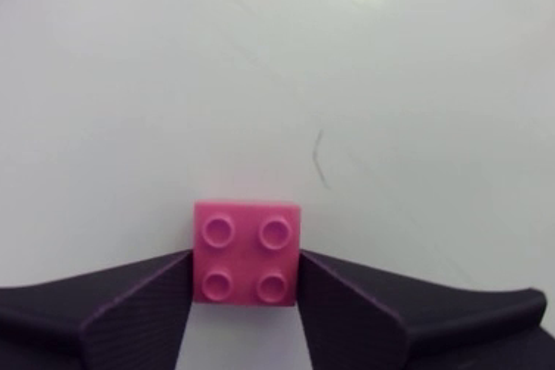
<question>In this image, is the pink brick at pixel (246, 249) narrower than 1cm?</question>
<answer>No</answer>
